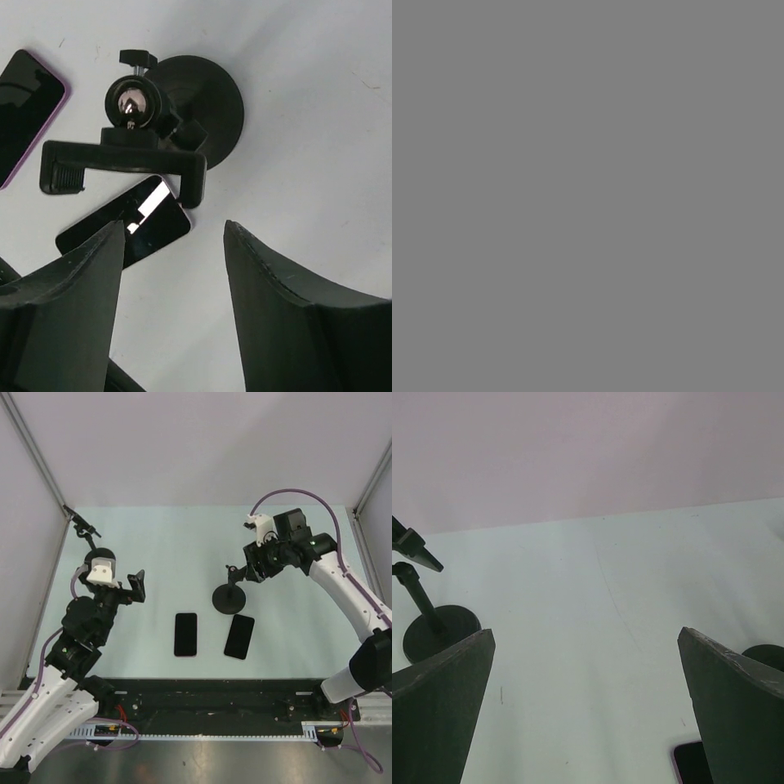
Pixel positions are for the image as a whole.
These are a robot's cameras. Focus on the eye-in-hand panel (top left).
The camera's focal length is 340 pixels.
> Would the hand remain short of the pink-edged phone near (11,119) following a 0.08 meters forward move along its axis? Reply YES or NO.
YES
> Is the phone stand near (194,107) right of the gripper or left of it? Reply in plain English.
From the hand's current position, the phone stand near (194,107) is to the right.
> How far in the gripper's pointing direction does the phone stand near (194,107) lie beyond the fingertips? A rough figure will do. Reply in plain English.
The approach depth from the fingertips to the phone stand near (194,107) is about 7 inches.
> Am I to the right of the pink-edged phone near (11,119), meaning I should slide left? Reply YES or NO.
YES
